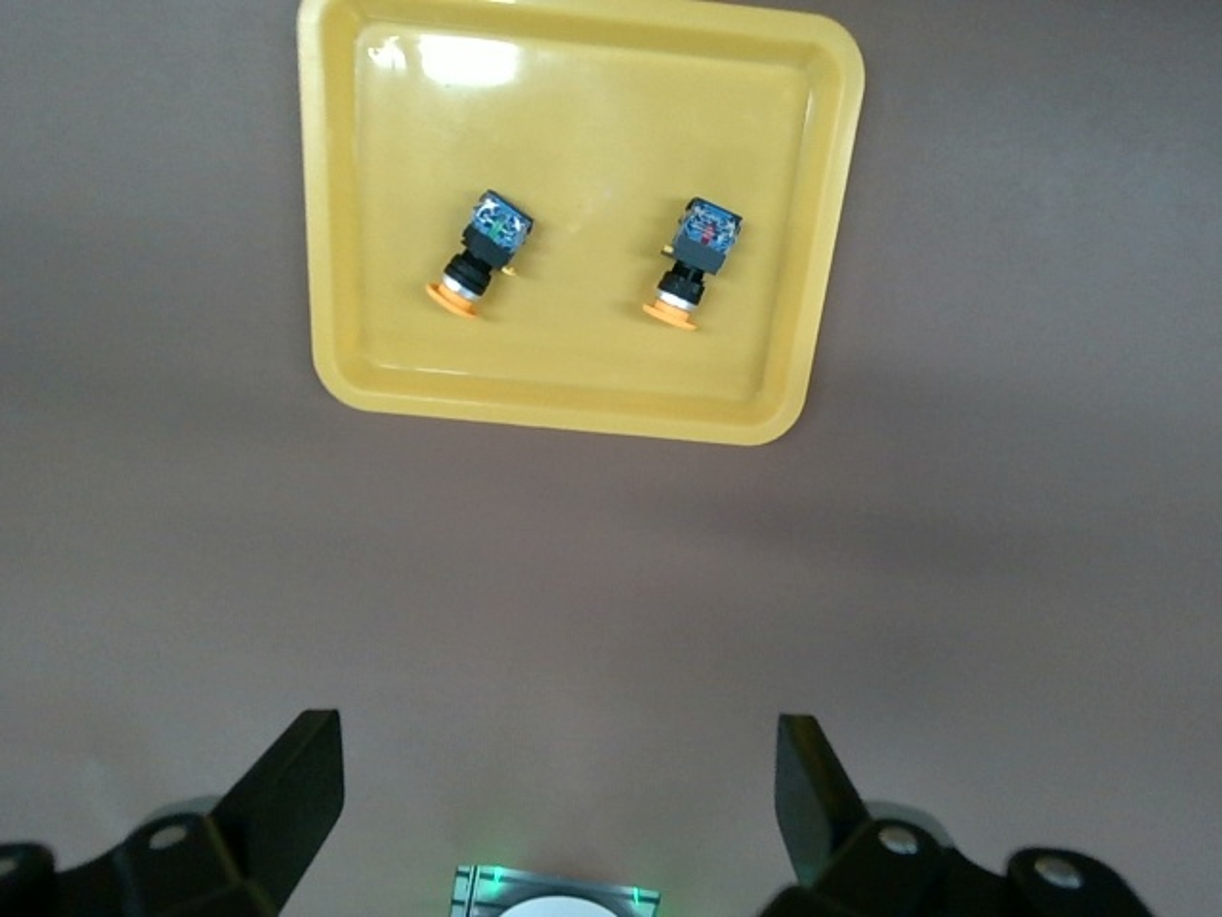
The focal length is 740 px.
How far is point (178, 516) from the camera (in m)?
0.56
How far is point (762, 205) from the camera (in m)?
0.48
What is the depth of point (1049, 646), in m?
0.60
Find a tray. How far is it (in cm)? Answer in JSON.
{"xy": [554, 411], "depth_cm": 50.8}
